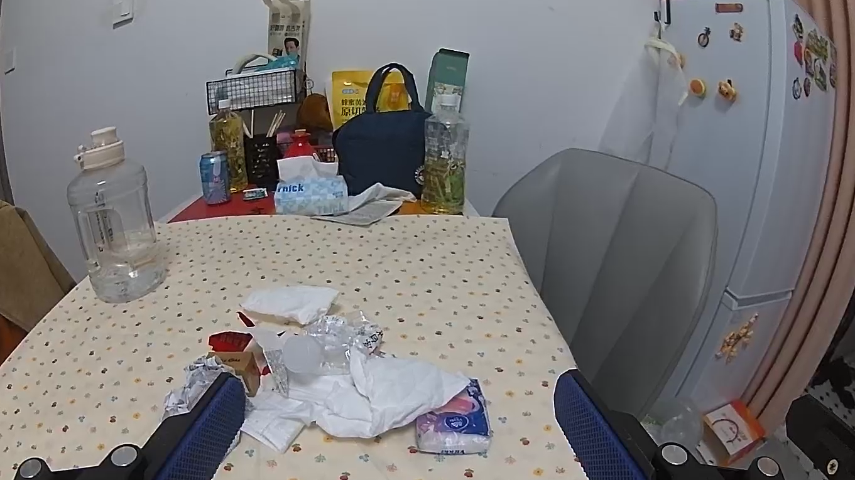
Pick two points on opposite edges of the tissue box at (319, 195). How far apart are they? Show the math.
True size ≈ 13.5 cm
Edge pixels: (274, 197), (347, 195)
Size in pixels = √((347 − 274)² + (197 − 195)²) = 73 px
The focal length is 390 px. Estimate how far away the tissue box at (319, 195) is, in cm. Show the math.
Depth = focal length × true size / size in pixels = 390 × 13.5 / 73 = 72.1 cm
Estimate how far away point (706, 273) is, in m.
0.442
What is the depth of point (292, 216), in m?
0.686
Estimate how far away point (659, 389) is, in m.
0.483
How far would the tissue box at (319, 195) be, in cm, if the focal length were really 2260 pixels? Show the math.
Depth = focal length × true size / size in pixels = 2260 × 13.5 / 73 = 417.9 cm
